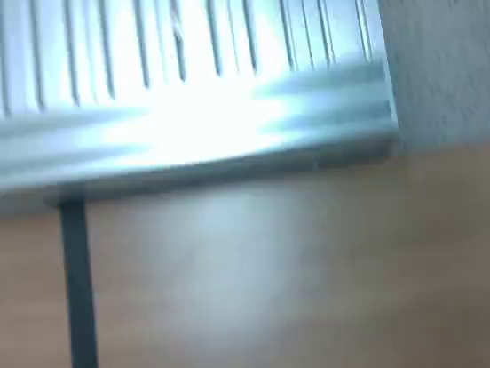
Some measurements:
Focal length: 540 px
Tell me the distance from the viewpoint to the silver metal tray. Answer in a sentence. It's 452mm away.
